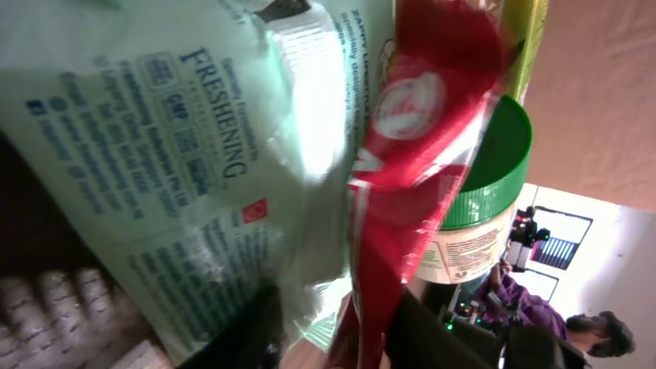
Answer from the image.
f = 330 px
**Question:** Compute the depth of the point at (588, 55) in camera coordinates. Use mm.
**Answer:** Close to 608 millimeters.

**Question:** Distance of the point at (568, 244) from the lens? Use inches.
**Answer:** Estimated at 97.6 inches.

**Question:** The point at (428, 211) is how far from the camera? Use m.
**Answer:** Close to 0.083 meters.

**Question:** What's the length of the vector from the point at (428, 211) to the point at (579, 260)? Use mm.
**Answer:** Close to 3200 millimeters.

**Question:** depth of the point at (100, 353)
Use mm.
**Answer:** Maybe 69 millimeters.

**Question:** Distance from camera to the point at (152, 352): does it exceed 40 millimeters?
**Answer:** yep

